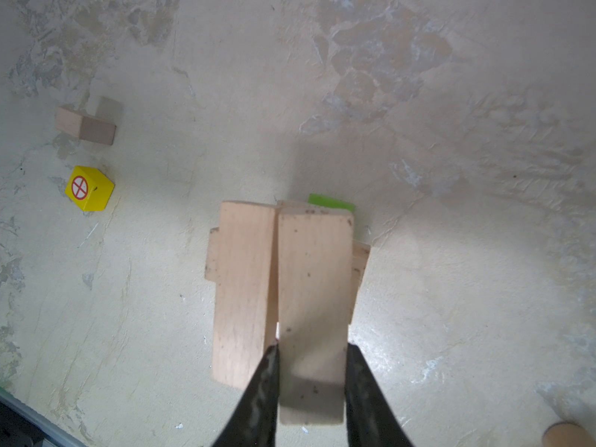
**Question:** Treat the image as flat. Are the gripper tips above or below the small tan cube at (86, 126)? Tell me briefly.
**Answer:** The gripper tips appear below the small tan cube at (86, 126) in the image.

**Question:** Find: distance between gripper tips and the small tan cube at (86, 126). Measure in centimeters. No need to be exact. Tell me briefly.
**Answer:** Roughly 27 cm.

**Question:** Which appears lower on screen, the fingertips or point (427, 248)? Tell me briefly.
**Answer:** In the picture, the fingertips appear lower than point (427, 248).

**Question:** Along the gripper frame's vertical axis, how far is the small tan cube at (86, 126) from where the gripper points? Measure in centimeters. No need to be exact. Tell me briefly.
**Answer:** It's 6 cm up in the gripper's frame.

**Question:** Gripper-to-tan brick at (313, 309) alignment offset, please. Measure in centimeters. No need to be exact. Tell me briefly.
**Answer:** Translate 0 cm right and 2 cm up.

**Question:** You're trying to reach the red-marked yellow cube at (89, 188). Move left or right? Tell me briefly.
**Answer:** That's left.

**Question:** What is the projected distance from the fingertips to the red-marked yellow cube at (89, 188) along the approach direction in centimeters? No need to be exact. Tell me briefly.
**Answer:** About 16 cm.

